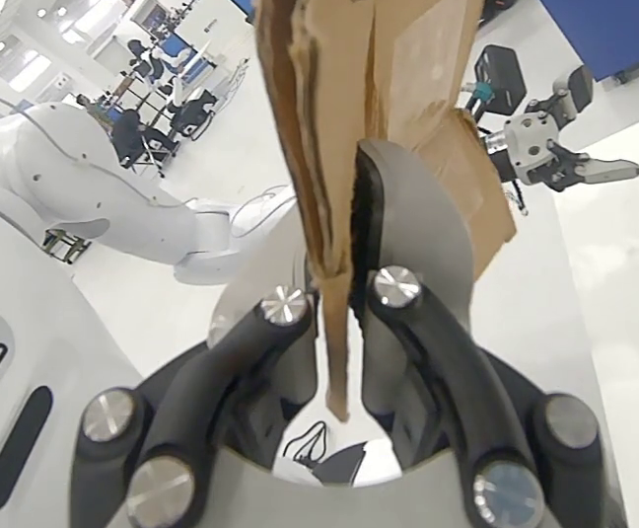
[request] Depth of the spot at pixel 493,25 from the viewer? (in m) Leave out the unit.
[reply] 2.368
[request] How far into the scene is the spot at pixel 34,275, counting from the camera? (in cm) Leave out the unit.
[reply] 34.0
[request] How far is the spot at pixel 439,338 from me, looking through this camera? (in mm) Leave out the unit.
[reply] 83
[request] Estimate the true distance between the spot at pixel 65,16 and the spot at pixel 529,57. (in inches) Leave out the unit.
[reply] 218.2
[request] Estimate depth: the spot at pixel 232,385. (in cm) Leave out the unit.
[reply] 8.2
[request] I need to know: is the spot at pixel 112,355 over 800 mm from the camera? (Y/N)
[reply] N
